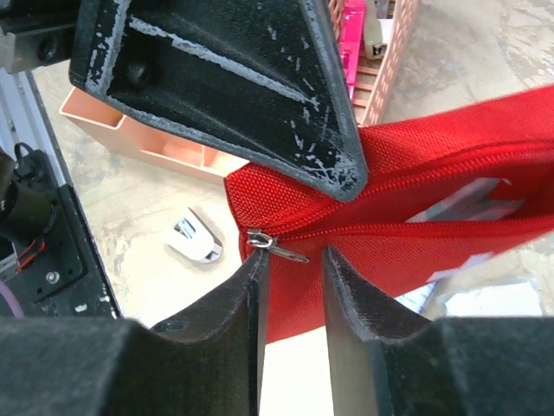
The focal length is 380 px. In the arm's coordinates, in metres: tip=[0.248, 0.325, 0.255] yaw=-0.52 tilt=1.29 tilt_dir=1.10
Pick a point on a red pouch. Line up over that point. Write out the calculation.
Red pouch: at (544, 138)
Where the gripper would land: (295, 252)
Offset right in the picture: about 0.089 m
Offset up in the picture: about 0.026 m
Picture right, in the arm's axes = (cos(yaw), sin(yaw)) = (cos(-0.52), sin(-0.52)) = (0.868, -0.497)
Picture up, in the arm's axes = (-sin(yaw), cos(yaw)) = (0.497, 0.868)
Move = offset right * picture right + offset up * picture up = 0.089 * (0.868, -0.497) + 0.026 * (0.497, 0.868) = (0.090, -0.022) m
New position = tip + move = (0.248, 0.325) + (0.090, -0.022) = (0.338, 0.303) m
Distance to move = sqrt(0.090^2 + (-0.022)^2) = 0.093 m
Lined up to begin with (within 0.02 m)? 0.093 >= 0.02, so no
